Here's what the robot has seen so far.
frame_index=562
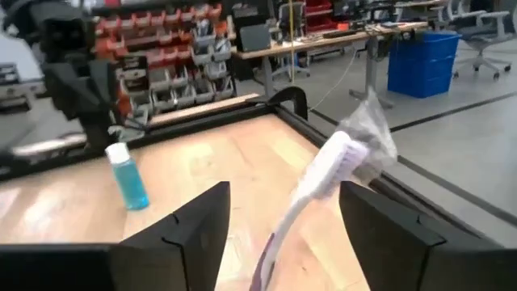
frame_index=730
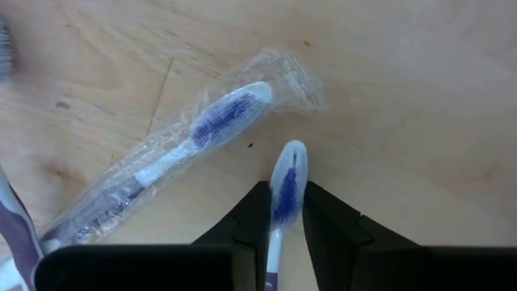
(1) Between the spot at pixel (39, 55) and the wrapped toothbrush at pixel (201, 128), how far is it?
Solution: 0.07 metres.
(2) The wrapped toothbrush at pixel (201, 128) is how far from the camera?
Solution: 0.10 metres.
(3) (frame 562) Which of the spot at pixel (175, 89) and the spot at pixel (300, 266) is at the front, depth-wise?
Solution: The spot at pixel (300, 266).
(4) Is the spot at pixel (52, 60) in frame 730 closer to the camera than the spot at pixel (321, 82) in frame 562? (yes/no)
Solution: Yes.
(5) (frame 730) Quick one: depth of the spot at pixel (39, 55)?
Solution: 0.10 metres.
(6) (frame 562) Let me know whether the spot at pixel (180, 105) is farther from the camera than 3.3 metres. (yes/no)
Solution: No.
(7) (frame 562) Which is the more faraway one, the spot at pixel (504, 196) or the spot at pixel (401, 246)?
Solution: The spot at pixel (504, 196).
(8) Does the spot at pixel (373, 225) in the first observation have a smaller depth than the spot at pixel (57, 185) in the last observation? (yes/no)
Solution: Yes.
